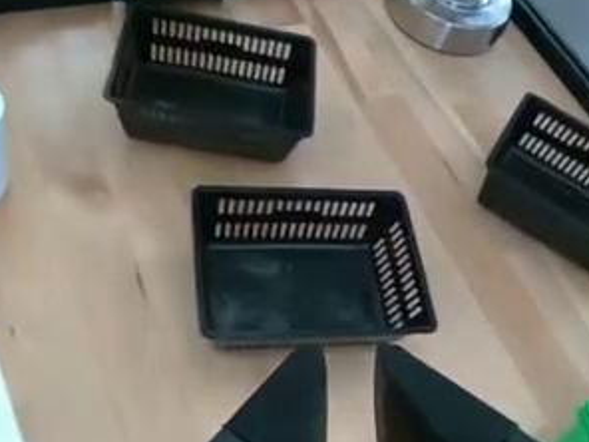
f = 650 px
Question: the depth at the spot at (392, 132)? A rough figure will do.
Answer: ~59 centimetres

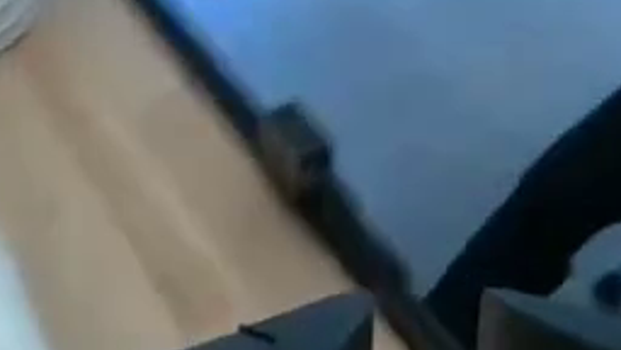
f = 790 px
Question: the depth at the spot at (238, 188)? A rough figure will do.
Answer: ~53 centimetres

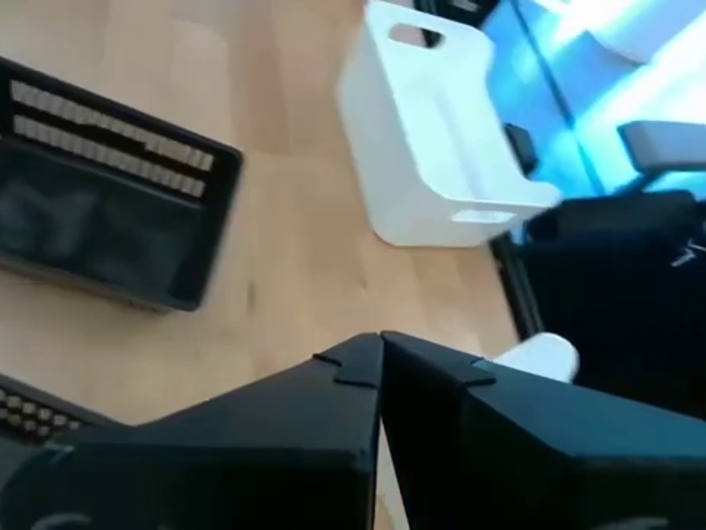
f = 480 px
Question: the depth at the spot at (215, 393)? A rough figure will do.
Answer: ~28 centimetres

